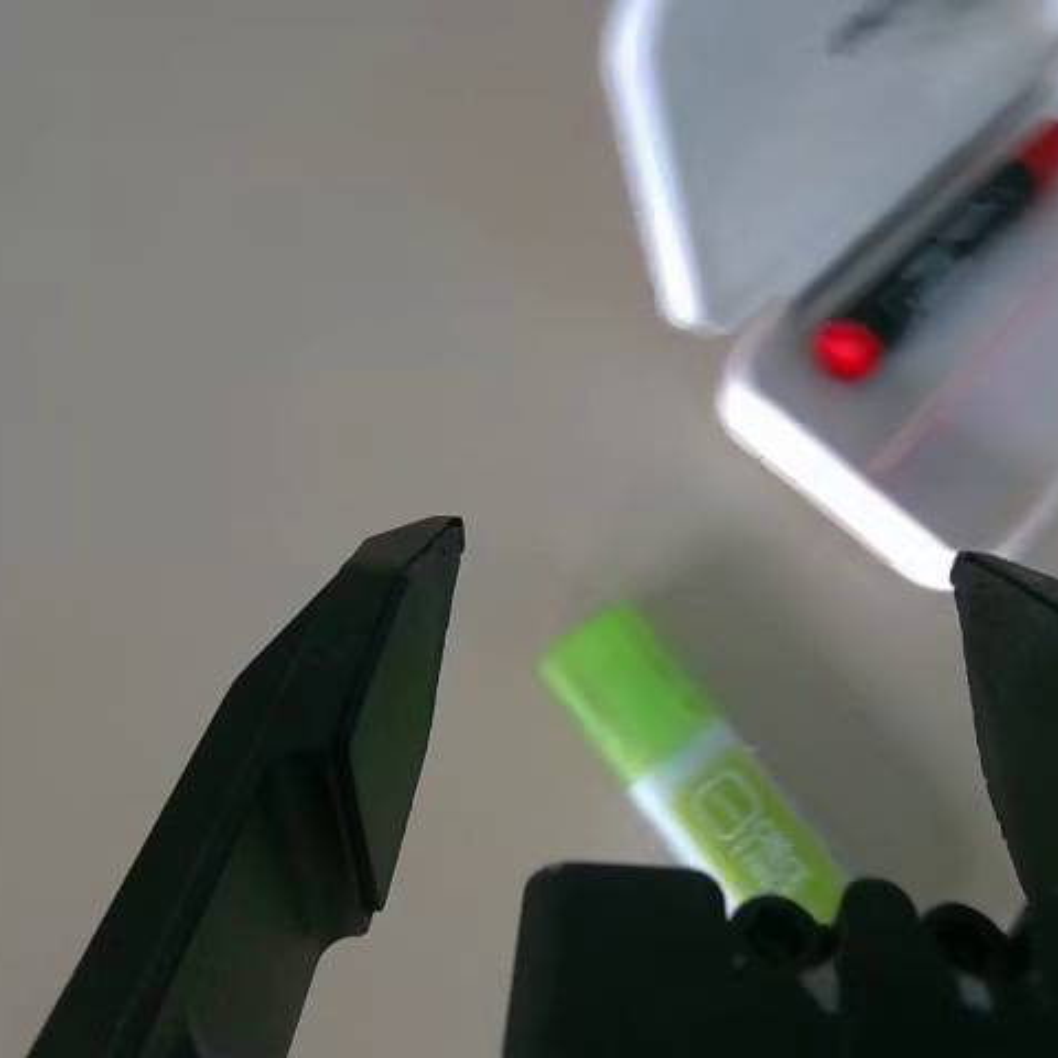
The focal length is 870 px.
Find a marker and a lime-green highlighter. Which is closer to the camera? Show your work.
Marker: at (854, 342), depth ~ 21.6 cm
Lime-green highlighter: at (646, 717), depth ~ 17.6 cm
Comparison: 17.6 < 21.6
Closer: lime-green highlighter
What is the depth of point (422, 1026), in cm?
16.5
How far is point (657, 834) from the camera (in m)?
0.18
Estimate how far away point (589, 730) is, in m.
0.18
